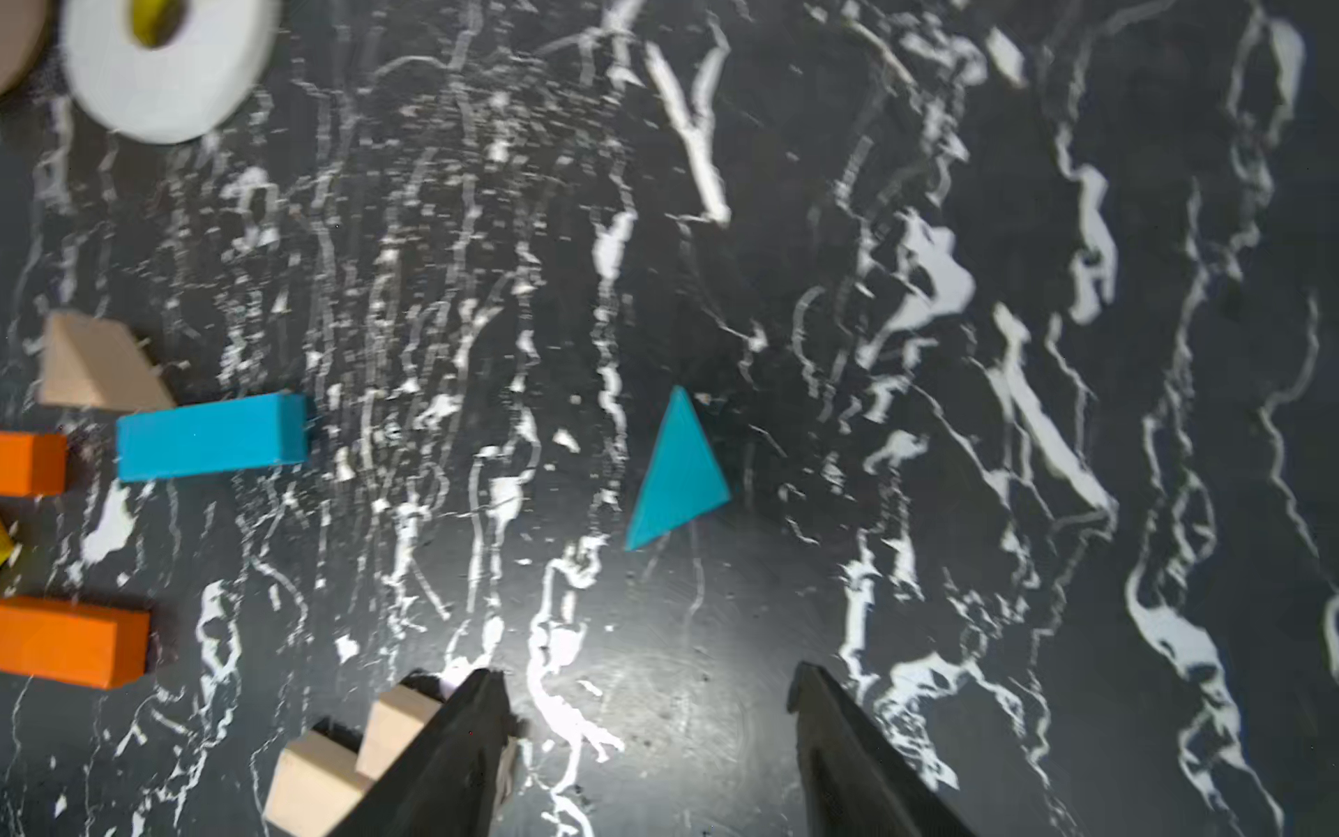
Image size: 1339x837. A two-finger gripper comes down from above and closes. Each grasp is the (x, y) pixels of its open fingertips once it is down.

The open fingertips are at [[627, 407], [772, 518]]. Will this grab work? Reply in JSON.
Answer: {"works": true}

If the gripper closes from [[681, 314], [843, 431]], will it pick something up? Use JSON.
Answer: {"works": false, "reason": "misses"}

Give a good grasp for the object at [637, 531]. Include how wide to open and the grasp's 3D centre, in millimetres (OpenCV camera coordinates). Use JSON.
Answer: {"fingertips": [[628, 398], [733, 552]], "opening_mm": 69, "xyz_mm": [11, 18, 183]}

